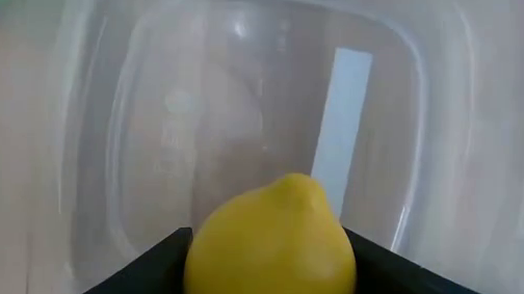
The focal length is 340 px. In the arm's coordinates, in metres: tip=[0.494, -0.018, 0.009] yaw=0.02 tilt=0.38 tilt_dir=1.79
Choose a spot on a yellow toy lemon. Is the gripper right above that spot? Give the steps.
Yellow toy lemon: pixel (270, 270)
Where the gripper would land: (265, 242)
Error right in the image ≈ 0.001 m
Error up in the image ≈ -0.001 m
Image right, in the arm's axes = (cos(yaw), sin(yaw)) = (cos(0.02), sin(0.02)) = (1.000, 0.020)
Image up, in the arm's axes = (-sin(yaw), cos(yaw)) = (-0.020, 1.000)
Move = error right * image right + error up * image up = 0.001 * (1.000, 0.020) + (-0.001) * (-0.020, 1.000) = (0.001, -0.001) m
Target = tip + move = (0.494, -0.018) + (0.001, -0.001) = (0.495, -0.019) m
Length of the move = sqrt(0.001^2 + (-0.001)^2) = 0.001 m
Lined up (within 0.02 m)? 0.001 < 0.02, so yes
